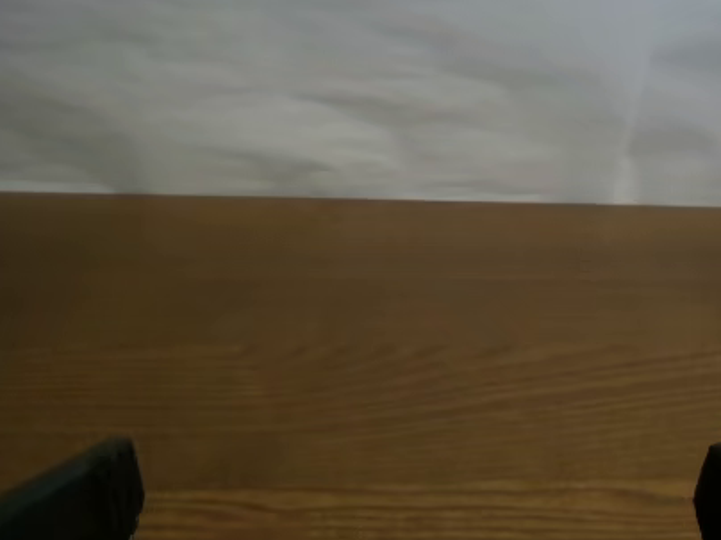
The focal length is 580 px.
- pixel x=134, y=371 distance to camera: 0.402 meters
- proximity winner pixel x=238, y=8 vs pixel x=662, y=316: Pixel x=662, y=316
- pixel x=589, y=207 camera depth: 0.631 meters
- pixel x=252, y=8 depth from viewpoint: 0.560 meters
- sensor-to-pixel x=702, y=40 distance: 0.548 meters
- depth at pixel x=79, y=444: 0.346 meters
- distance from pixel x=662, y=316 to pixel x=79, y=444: 0.420 meters
